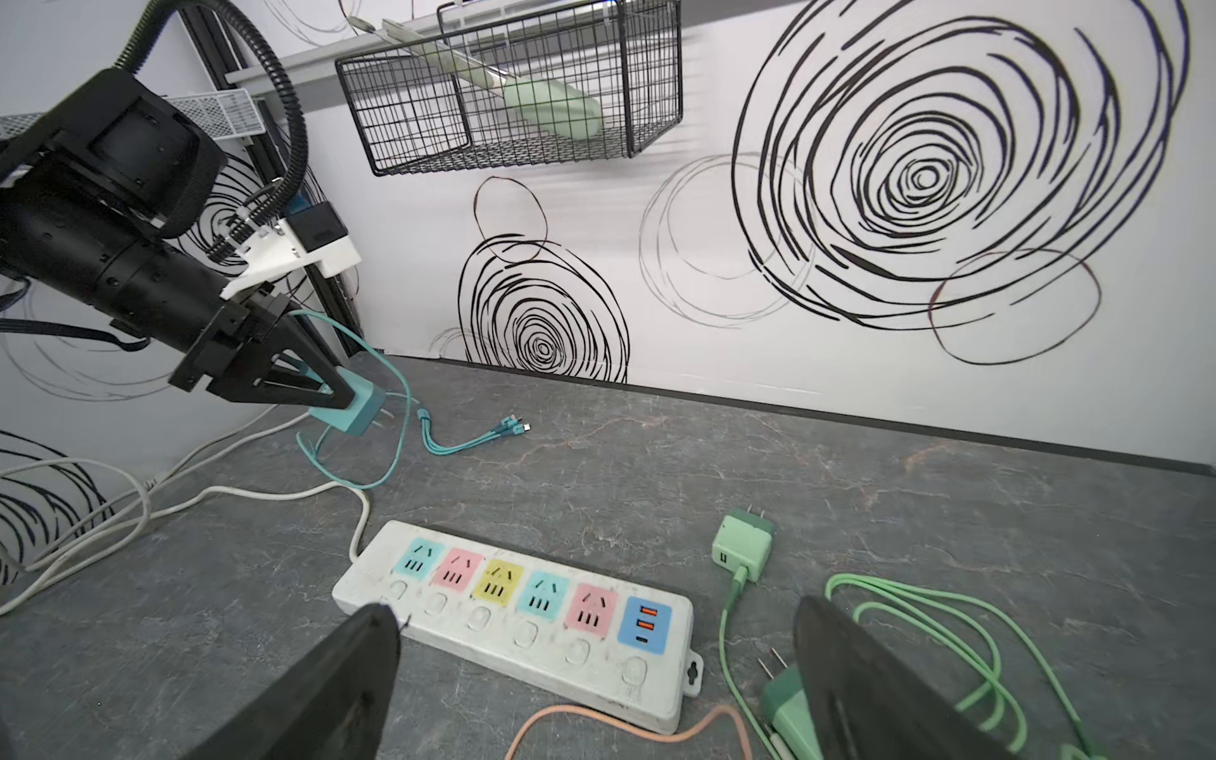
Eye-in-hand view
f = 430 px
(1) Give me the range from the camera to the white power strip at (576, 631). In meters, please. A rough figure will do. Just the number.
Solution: 0.31
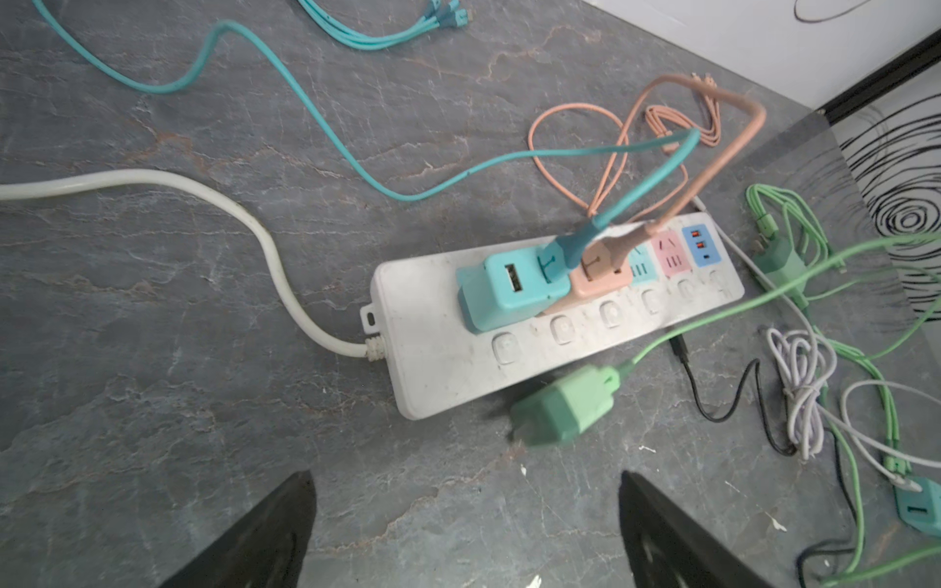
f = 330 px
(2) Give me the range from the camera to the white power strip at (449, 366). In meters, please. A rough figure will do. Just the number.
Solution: 0.17
